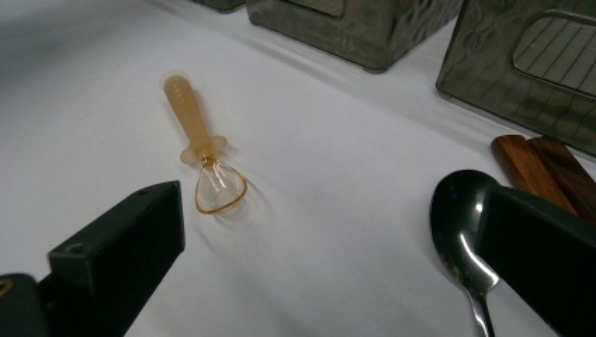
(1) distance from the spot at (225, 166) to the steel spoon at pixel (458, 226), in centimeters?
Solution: roughly 12.0 centimeters
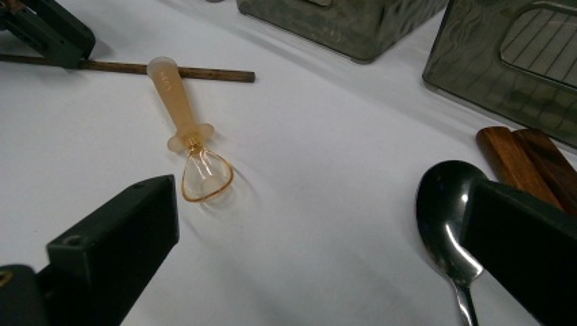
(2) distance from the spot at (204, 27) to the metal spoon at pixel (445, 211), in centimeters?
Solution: roughly 24.5 centimeters
